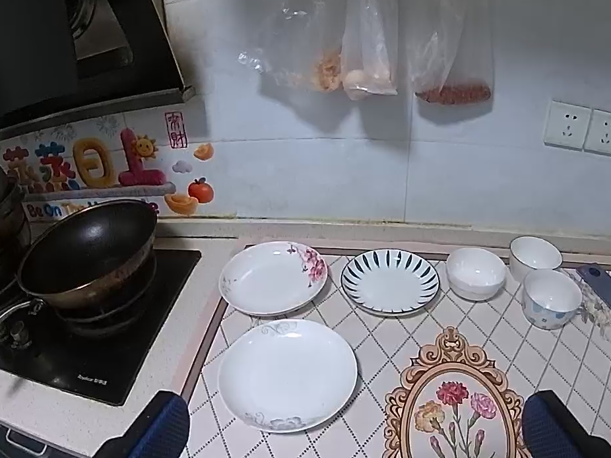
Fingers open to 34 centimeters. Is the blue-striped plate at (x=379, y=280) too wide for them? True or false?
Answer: false
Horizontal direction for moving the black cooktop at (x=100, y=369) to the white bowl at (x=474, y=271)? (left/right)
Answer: right
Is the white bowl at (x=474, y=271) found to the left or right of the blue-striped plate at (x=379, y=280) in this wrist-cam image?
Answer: right
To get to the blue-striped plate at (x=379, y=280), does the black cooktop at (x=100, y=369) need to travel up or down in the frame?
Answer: up
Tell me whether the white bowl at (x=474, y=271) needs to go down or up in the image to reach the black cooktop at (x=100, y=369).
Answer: down
